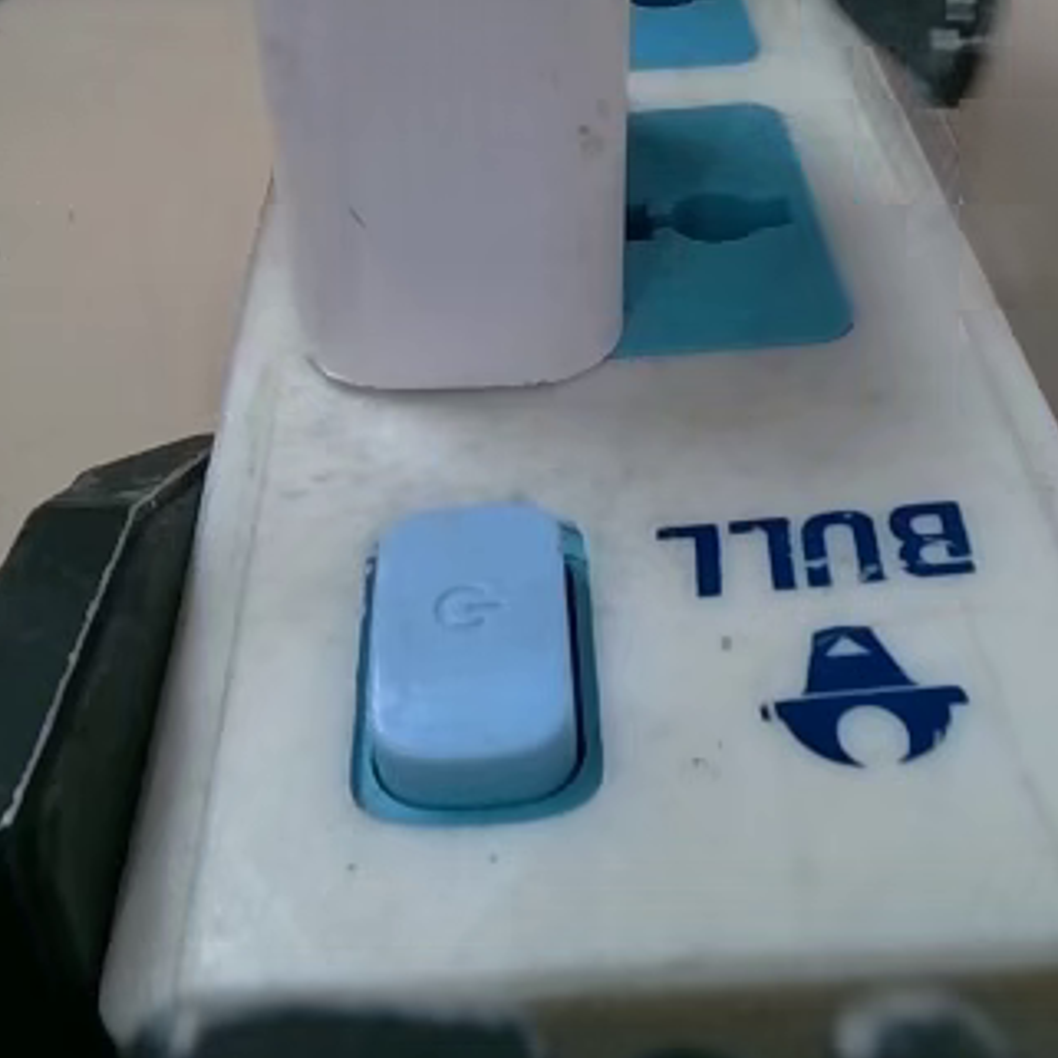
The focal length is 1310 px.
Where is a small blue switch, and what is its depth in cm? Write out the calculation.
Location: (466, 677)
Edges: (367, 655), (571, 655)
Size in pixels = 571 − 367 = 204 px
Actual size ≈ 1.1 cm
Depth = focal length × actual size / size in pixels = 1310 × 1.1 / 204 = 7.1 cm
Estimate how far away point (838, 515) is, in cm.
7.8
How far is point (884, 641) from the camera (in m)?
0.071
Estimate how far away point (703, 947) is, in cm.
6.1
